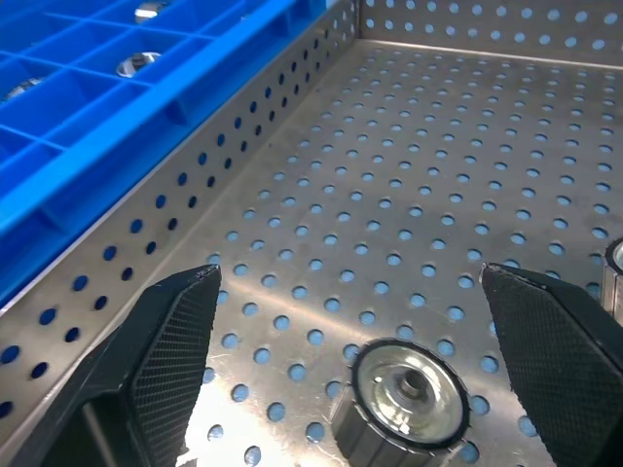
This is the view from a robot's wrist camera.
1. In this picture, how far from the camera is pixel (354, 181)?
27.2 centimetres from the camera.
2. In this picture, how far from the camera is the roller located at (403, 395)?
14.5 centimetres from the camera.
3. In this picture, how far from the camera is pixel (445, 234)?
23.2 centimetres from the camera.
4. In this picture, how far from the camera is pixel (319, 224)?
24.9 centimetres from the camera.
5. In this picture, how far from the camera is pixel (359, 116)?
32.0 centimetres from the camera.
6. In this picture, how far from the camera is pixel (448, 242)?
22.8 centimetres from the camera.
